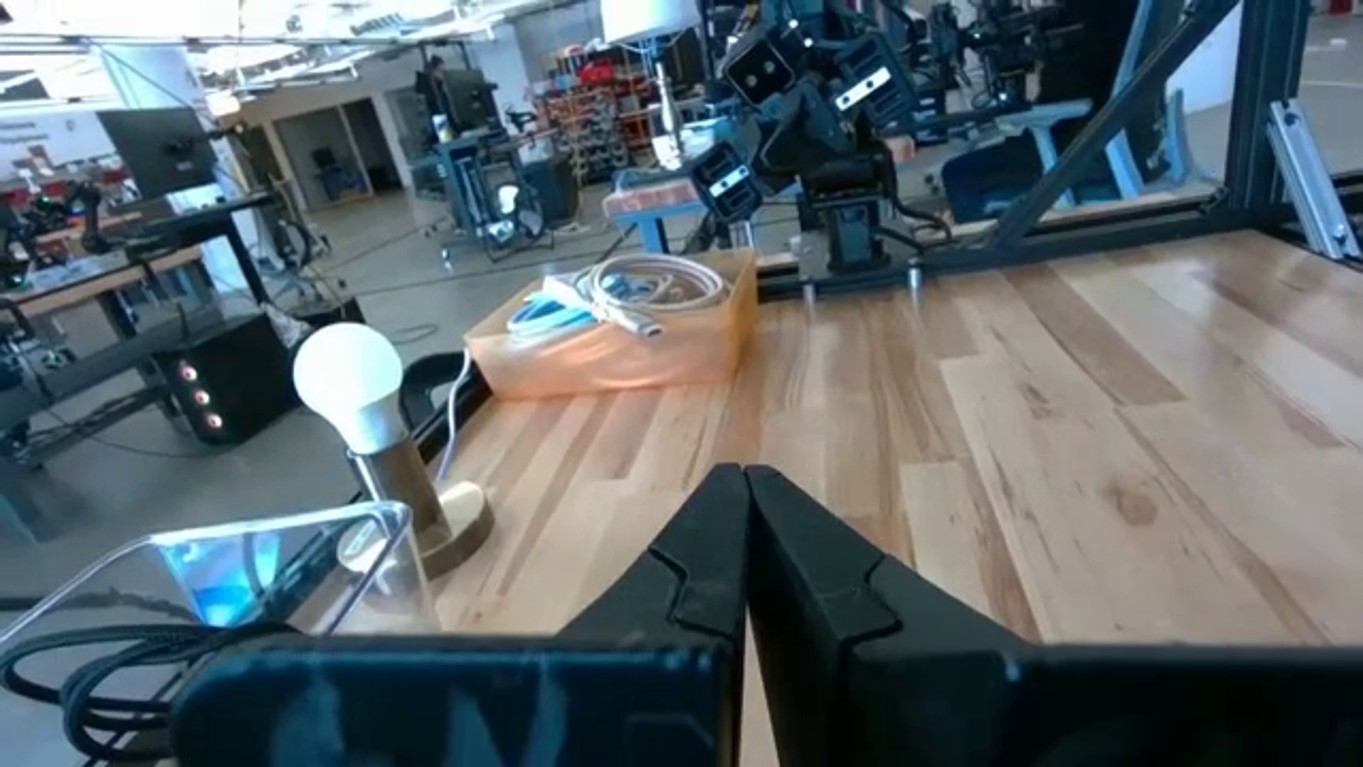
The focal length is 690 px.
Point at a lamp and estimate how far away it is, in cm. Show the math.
Pixel: (348, 363)
Endpoints: (317, 330), (473, 549)
Apparent size = sqrt((473 - 317)^2 + (549 - 330)^2) = 269 px
Actual size: about 16.2 cm
Distance from the camera = focal length * actual size / apparent size = 690 * 16.2 / 269 = 41.6 cm
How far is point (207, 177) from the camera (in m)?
3.455
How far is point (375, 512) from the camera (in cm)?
30.2
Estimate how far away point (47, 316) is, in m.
2.834
